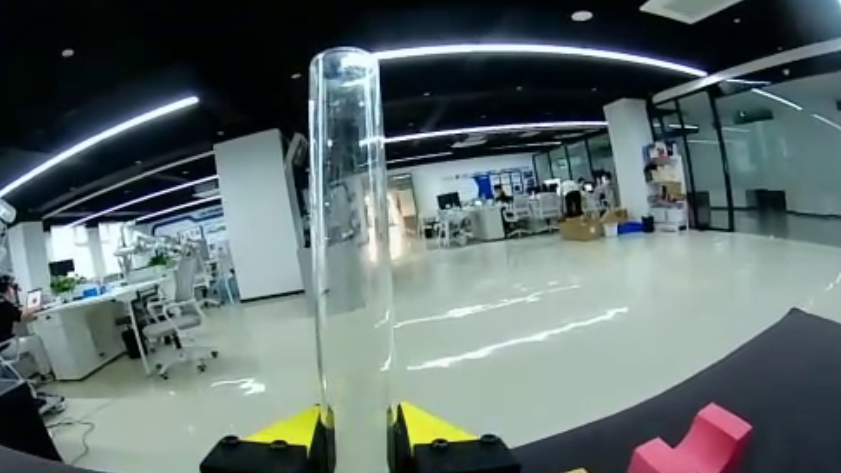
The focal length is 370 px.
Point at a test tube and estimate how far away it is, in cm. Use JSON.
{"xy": [349, 210], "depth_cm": 10.0}
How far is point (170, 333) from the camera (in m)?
2.572
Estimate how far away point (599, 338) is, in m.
2.071
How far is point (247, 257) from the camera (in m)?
4.925
